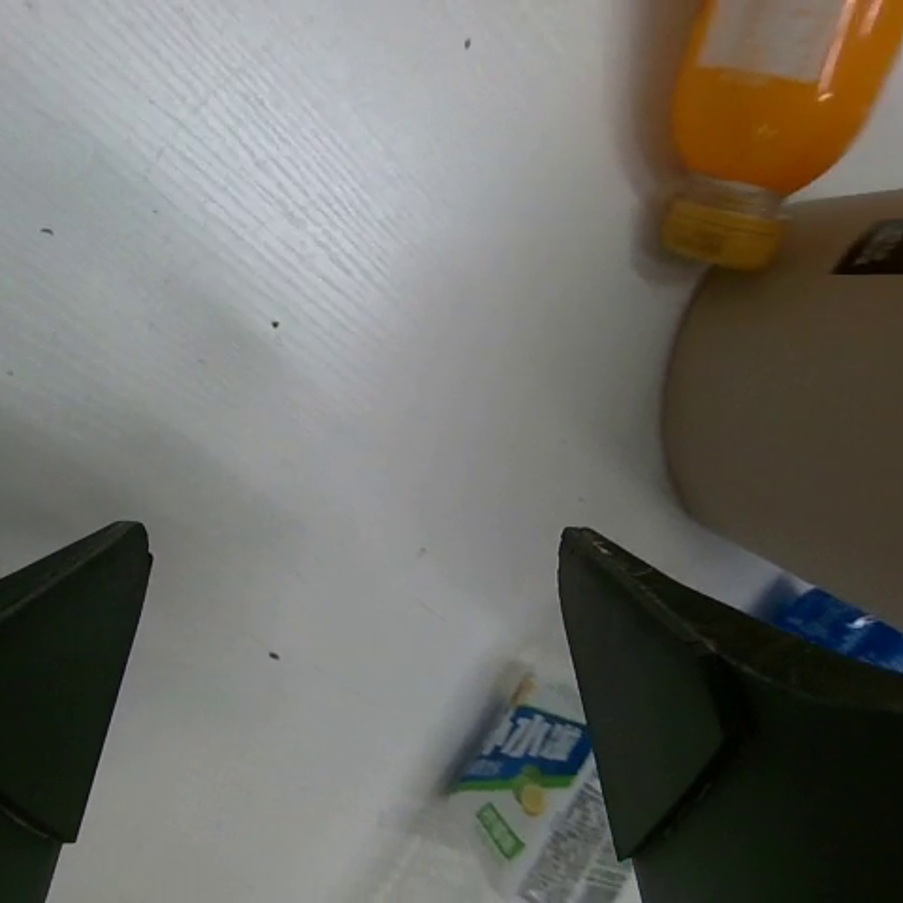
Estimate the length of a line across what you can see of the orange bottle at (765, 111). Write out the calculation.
Actual span: about 5.8 cm
Edges: (682, 72), (846, 149)
Apparent span = sqrt((846 - 682)^2 + (149 - 72)^2) = 181 px
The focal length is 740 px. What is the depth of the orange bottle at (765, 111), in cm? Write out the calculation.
Distance from the camera = focal length * actual span / apparent span = 740 * 5.8 / 181 = 23.7 cm
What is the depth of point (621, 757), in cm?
11.1
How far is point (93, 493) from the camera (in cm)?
22.9
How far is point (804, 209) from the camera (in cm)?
29.3
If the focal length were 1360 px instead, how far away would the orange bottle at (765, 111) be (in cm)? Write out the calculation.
Distance from the camera = focal length * actual span / apparent span = 1360 * 5.8 / 181 = 43.6 cm
